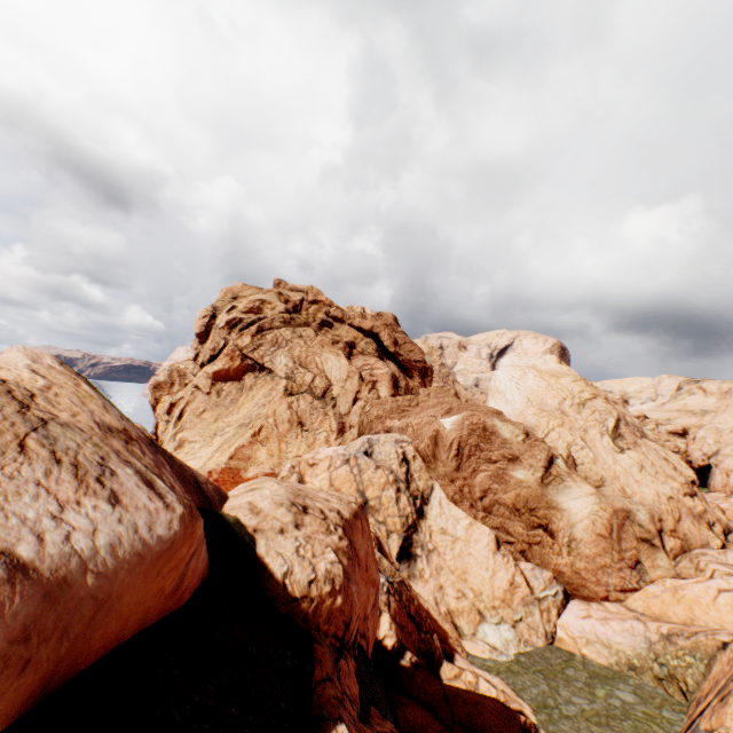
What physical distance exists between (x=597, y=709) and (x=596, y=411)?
22359mm

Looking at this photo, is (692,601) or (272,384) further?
(272,384)

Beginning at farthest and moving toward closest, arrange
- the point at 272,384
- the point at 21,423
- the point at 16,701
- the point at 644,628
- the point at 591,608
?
the point at 272,384 → the point at 591,608 → the point at 644,628 → the point at 21,423 → the point at 16,701

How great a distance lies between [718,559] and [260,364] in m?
40.4

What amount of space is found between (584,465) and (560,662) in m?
15.5

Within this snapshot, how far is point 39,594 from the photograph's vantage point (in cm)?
276

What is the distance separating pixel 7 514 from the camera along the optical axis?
3.01 meters

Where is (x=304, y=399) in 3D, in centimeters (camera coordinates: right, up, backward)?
(-632, -330, -3709)

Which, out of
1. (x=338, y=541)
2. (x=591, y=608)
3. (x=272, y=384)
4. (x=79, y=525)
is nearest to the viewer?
(x=79, y=525)

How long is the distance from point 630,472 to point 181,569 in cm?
3579

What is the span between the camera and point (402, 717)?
12523mm

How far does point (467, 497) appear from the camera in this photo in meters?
27.5

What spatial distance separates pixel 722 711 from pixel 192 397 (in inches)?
1584

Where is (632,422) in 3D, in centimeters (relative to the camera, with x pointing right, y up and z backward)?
(2593, -541, -3569)

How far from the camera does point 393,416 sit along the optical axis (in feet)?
116

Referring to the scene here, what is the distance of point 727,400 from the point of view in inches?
2574

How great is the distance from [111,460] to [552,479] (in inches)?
1153

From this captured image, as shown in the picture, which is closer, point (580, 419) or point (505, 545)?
point (505, 545)

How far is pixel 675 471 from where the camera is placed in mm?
32406

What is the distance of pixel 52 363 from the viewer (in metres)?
6.20

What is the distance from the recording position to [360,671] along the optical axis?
7602mm

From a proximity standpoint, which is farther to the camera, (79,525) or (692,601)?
(692,601)

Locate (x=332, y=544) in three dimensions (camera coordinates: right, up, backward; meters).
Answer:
(-0.71, -3.75, -7.72)
